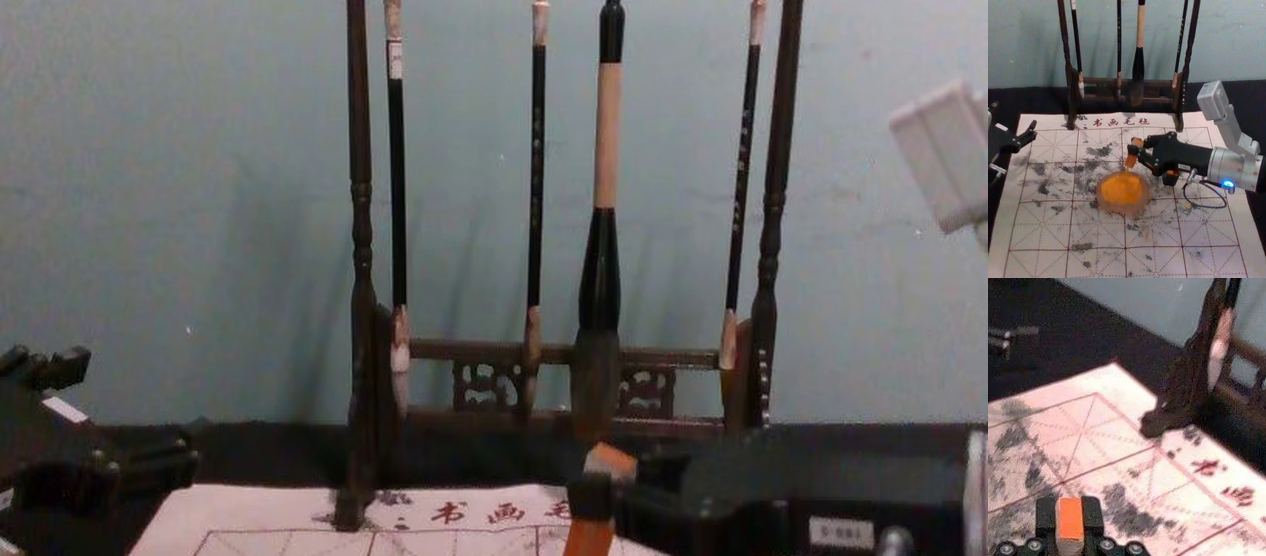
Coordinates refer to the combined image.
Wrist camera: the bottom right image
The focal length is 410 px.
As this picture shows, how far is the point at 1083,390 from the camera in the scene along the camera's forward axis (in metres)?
0.46

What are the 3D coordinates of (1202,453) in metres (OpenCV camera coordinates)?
(0.066, 0.032, 0.392)

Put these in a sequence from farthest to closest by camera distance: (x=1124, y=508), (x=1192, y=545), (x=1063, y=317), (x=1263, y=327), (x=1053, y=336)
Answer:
(x=1063, y=317)
(x=1053, y=336)
(x=1263, y=327)
(x=1124, y=508)
(x=1192, y=545)

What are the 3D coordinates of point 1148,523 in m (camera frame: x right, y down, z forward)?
(0.014, 0.080, 0.322)

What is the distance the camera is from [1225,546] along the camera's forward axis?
0.31 m

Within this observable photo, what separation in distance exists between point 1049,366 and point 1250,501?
0.27 meters

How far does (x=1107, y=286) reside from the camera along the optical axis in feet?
2.12

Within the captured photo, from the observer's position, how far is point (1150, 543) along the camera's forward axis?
1.009 ft

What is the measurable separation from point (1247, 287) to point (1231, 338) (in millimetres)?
144

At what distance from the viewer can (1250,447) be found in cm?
40.4

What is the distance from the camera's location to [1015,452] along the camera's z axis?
366 millimetres

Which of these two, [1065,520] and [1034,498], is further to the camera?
[1034,498]

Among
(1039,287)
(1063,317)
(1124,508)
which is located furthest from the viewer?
(1039,287)

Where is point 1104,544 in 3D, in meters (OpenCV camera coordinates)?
(-0.008, 0.043, 0.144)

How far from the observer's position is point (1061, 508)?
0.492ft

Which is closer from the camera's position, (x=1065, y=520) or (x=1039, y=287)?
(x=1065, y=520)

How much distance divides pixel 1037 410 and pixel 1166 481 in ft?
0.50

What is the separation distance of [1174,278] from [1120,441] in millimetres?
255

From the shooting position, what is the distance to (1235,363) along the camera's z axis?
48.4 centimetres

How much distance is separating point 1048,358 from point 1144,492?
23.8cm

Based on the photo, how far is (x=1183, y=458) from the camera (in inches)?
15.13

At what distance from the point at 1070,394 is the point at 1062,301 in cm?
28.4
